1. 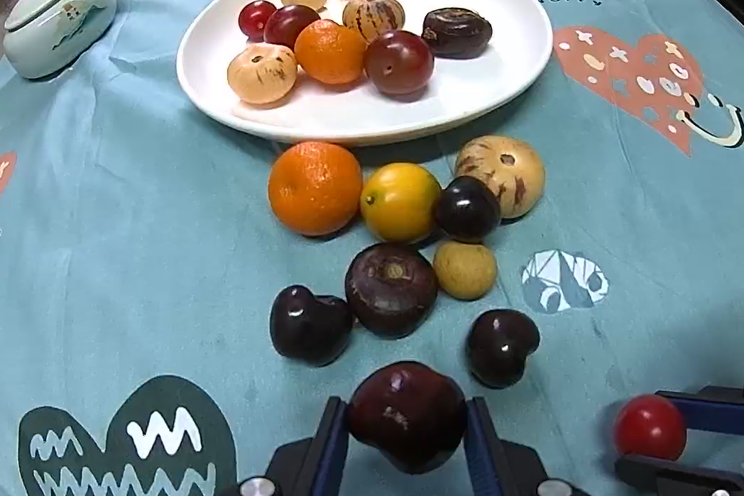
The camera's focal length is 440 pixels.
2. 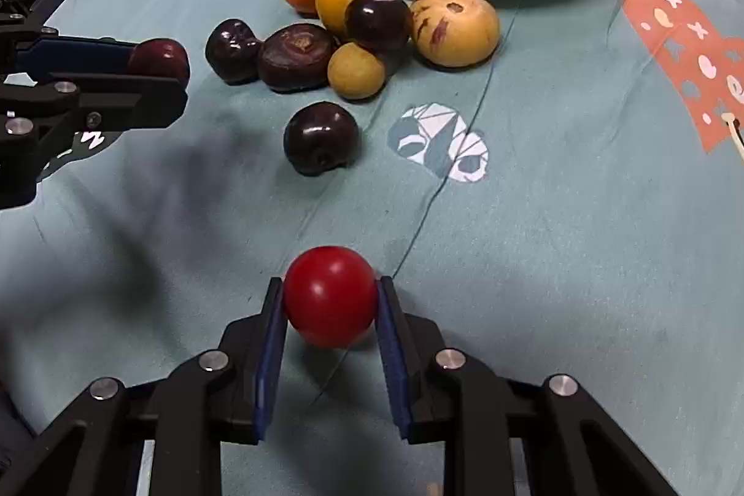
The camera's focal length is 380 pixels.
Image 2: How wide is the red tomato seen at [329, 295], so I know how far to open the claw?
~1.1 in
